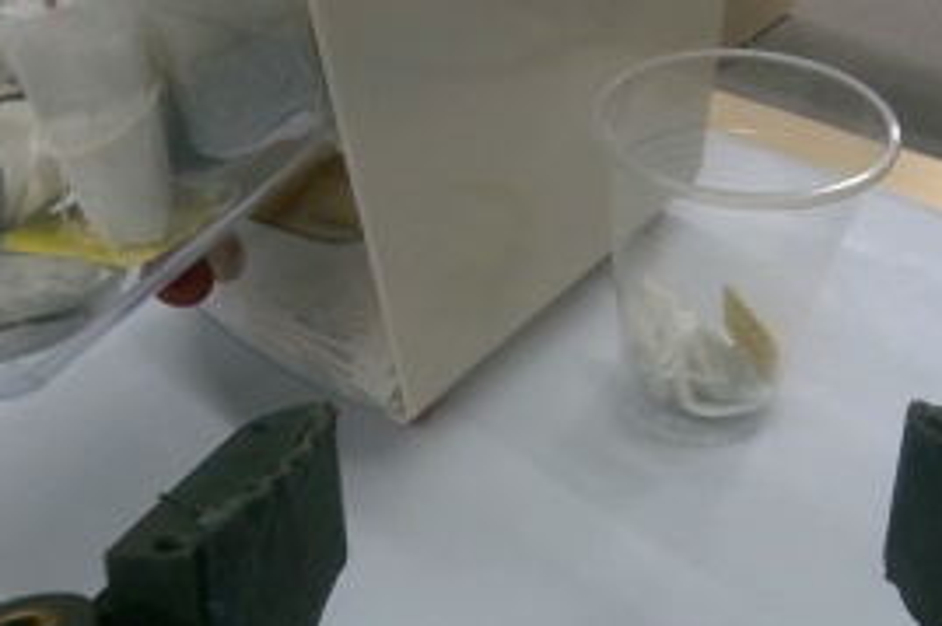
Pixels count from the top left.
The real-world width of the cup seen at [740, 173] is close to 6 cm.
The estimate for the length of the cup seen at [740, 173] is 10 cm.
